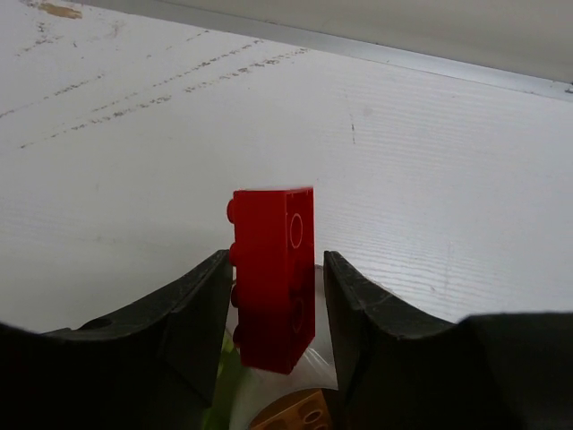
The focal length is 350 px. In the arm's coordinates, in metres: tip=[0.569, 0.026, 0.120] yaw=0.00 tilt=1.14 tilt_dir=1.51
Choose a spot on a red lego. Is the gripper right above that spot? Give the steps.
Red lego: at (271, 253)
Going straight down, the gripper lands at: (275, 258)
Gap right in the image: about -0.003 m
Gap up in the image: about -0.001 m
Image right, in the arm's axes = (cos(yaw), sin(yaw)) = (cos(0.00), sin(0.00)) = (1.000, 0.000)
Image up, in the arm's axes = (-sin(yaw), cos(yaw)) = (0.000, 1.000)
Move = gap right * image right + gap up * image up = -0.003 * (1.000, 0.000) + (-0.001) * (0.000, 1.000) = (-0.003, -0.001) m
Goal = tip + move = (0.569, 0.026) + (-0.003, -0.001) = (0.566, 0.025) m
Distance to move = sqrt((-0.003)^2 + (-0.001)^2) = 0.003 m
Lined up (within 0.02 m)? 0.003 < 0.02, so yes
